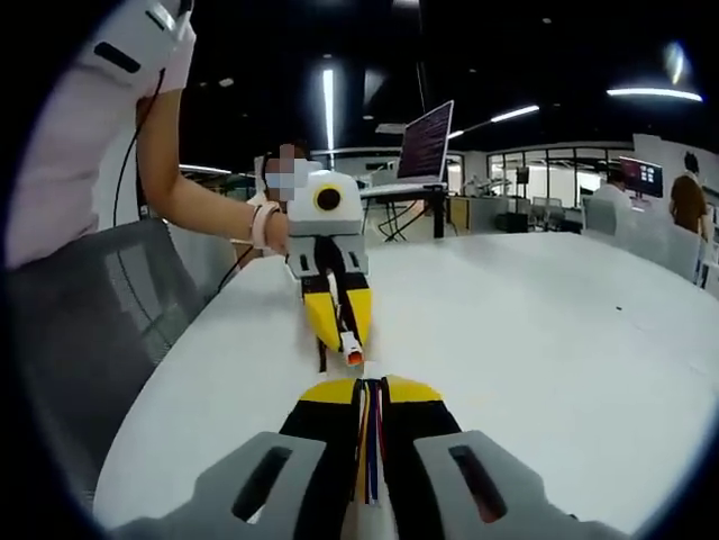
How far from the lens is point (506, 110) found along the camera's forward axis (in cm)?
314.5

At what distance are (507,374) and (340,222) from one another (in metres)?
0.210

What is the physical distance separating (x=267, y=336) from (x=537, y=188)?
6.266 metres

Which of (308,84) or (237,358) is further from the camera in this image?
(308,84)

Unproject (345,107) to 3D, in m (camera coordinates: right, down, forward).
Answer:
(-0.402, -3.098, 3.605)

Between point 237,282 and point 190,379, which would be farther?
point 237,282

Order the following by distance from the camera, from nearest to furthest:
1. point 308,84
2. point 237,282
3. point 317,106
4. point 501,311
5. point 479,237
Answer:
point 501,311
point 237,282
point 479,237
point 308,84
point 317,106

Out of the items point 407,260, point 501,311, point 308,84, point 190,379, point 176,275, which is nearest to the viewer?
point 190,379

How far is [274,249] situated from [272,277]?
15.0 cm

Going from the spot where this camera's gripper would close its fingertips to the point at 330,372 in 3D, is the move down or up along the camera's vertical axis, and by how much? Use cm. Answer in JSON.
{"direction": "down", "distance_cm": 2.6}

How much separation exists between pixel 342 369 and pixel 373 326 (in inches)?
2.90

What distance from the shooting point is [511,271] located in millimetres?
379

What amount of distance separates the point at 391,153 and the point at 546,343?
6.184 metres

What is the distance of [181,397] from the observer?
0.140 meters

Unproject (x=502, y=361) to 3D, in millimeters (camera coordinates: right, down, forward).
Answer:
(119, 76, 175)

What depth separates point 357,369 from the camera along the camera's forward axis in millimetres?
189

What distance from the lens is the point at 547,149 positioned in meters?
3.926

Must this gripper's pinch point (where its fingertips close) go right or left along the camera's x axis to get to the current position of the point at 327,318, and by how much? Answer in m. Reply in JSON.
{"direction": "left", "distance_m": 0.041}

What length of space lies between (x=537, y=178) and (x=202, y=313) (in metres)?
6.426

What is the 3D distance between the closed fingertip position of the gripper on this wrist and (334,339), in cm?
5.0

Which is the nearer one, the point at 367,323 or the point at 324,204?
the point at 367,323

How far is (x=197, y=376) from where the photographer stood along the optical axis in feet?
0.554

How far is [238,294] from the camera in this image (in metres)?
0.356

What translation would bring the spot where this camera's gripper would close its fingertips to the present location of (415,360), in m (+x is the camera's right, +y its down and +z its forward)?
(0.030, 0.019, 0.068)

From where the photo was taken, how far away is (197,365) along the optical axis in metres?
0.185

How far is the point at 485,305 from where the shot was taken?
0.274 meters

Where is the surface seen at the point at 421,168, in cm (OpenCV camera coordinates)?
(16.0, -31.2, 63.5)
